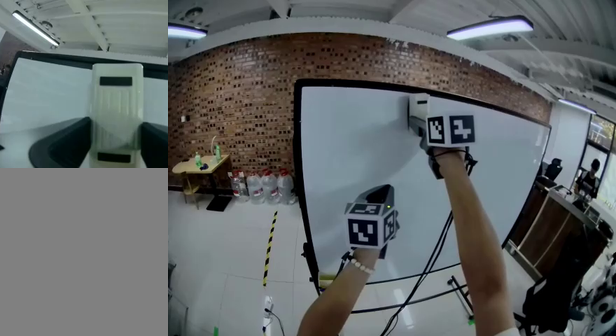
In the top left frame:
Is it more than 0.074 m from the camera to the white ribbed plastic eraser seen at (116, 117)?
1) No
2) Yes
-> 2) Yes
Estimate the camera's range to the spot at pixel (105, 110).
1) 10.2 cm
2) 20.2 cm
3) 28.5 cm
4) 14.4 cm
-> 1) 10.2 cm
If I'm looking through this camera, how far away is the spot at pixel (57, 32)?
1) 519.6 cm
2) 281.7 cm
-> 2) 281.7 cm
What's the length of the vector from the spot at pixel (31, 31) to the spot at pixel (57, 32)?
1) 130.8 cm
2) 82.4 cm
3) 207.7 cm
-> 2) 82.4 cm
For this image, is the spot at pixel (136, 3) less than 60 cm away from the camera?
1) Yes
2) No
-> 2) No
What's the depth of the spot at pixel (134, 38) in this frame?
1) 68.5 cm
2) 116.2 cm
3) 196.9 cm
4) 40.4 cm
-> 3) 196.9 cm
